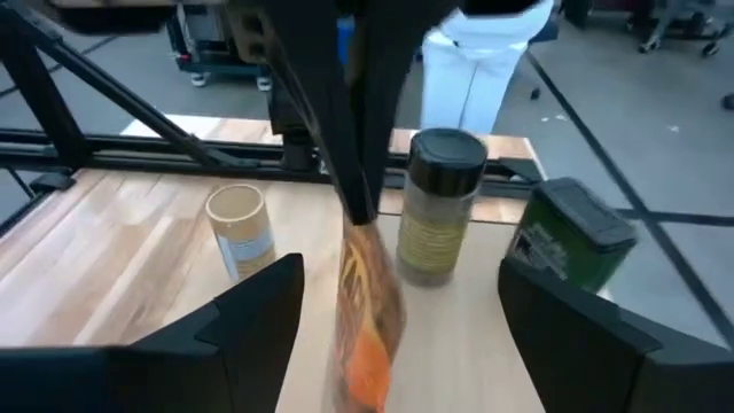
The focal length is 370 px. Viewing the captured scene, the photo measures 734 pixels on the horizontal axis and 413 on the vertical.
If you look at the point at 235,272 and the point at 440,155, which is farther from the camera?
the point at 235,272

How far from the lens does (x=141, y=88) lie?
7.782ft

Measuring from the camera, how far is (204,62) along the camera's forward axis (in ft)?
7.959

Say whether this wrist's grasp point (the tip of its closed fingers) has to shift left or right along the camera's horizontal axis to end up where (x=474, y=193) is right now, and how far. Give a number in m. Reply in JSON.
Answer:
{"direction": "right", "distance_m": 0.051}

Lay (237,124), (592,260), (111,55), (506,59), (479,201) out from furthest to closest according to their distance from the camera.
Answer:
(111,55), (506,59), (237,124), (479,201), (592,260)

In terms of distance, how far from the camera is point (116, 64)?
2.636 m

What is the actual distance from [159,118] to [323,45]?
0.524m

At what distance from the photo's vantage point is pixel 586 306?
75 mm

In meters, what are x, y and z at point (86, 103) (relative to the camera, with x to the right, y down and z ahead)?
(-1.681, -0.625, 2.197)

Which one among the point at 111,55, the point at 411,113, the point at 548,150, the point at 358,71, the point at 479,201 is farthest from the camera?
the point at 111,55

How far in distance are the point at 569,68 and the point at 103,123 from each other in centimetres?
328.0

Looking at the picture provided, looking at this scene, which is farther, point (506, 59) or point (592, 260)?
point (506, 59)

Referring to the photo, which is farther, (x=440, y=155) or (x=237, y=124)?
(x=237, y=124)

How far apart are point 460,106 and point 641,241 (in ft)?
3.183

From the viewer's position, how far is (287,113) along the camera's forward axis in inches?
19.17

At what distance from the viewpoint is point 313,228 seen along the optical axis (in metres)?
0.512

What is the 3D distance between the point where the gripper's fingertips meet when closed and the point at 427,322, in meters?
0.150

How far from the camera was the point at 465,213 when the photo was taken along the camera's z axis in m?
0.226

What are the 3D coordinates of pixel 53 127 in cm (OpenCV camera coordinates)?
(-47.0, -12.0, 54.9)

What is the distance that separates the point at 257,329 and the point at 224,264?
1.382 ft

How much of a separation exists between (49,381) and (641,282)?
1739mm

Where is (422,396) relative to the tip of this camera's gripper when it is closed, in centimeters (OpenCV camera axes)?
(2.0, 8.8, 10.1)

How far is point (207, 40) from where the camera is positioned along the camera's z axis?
95.04 inches

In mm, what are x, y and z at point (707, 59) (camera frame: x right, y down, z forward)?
(2929, -1293, 3193)

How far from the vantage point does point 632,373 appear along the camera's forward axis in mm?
60

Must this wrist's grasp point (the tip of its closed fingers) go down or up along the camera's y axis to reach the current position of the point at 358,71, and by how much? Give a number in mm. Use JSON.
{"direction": "up", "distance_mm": 65}

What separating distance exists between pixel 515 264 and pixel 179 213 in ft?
1.719
